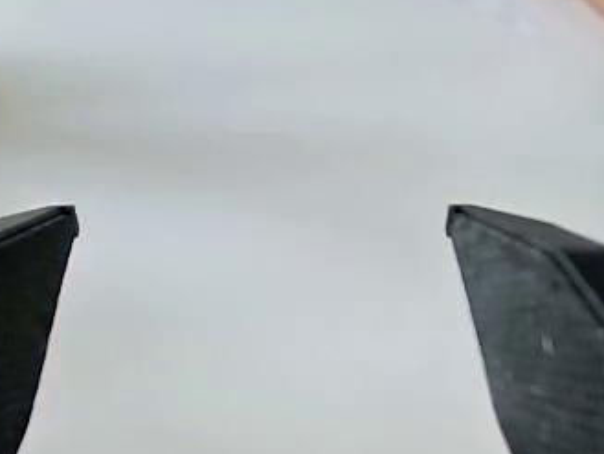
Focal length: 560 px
How far into the scene is the spot at pixel (474, 261), counting from the camera? Round it.

That's 9 centimeters.

how far the spot at pixel (22, 322) from the spot at pixel (516, 300)
Round it.

About 7 centimeters apart.

Could you tell me how far apart the spot at pixel (551, 405) and the spot at pixel (474, 261) really are? Round it.

Close to 3 centimeters.

